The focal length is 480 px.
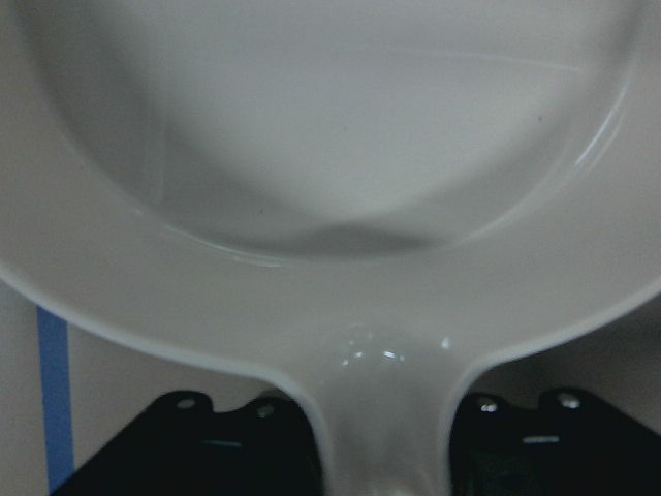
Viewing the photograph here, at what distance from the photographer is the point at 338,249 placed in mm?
163

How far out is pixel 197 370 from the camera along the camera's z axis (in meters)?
0.166

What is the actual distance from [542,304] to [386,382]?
0.058 metres

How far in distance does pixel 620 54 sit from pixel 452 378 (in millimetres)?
126

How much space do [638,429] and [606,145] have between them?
0.108 metres

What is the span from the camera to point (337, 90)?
158mm

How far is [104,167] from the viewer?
5.76 inches

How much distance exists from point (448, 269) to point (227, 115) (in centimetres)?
8.7

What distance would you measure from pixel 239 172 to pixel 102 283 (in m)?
0.054

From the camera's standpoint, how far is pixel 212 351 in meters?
0.132

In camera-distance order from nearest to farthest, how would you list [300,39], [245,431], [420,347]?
[245,431]
[420,347]
[300,39]

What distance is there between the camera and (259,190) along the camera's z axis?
0.162 m

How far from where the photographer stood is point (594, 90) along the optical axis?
165mm

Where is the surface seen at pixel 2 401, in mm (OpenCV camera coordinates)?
(-119, 55, 170)

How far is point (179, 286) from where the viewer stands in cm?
14.3

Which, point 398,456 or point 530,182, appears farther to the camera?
point 530,182

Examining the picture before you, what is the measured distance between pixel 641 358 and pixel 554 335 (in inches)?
3.02

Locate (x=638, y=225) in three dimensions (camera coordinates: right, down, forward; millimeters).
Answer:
(91, -6, 147)

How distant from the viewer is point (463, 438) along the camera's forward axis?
9.1 centimetres

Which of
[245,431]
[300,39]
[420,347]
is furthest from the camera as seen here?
[300,39]

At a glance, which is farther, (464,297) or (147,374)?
(147,374)

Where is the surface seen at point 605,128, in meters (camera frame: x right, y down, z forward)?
(0.092, -0.041, 0.166)
